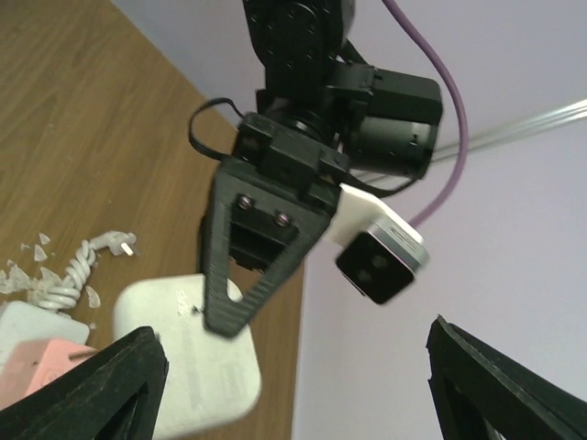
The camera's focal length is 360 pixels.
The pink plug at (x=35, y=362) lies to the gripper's left.
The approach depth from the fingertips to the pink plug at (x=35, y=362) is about 5.1 inches.
